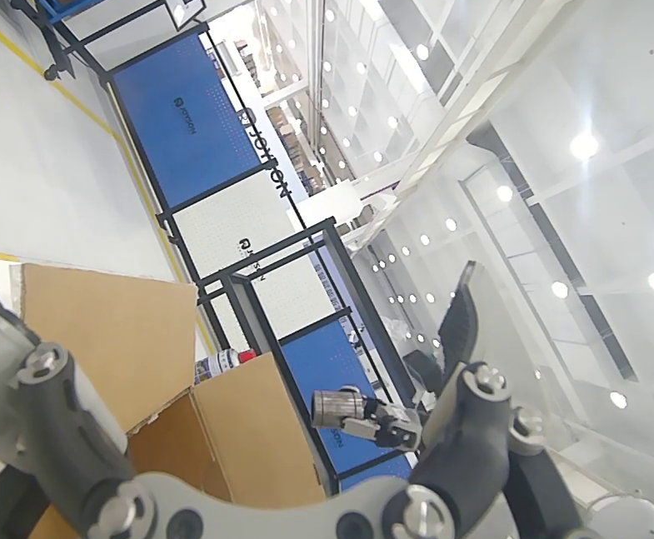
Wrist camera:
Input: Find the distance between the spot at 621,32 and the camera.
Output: 458.7cm
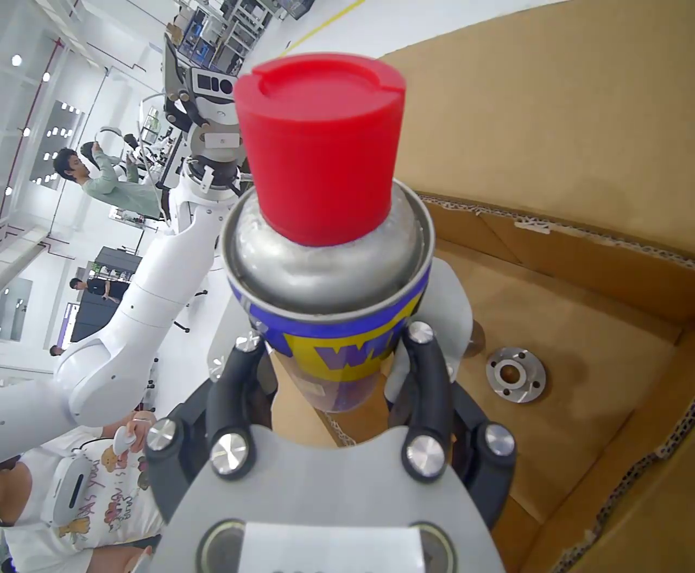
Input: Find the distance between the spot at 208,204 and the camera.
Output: 36.4cm
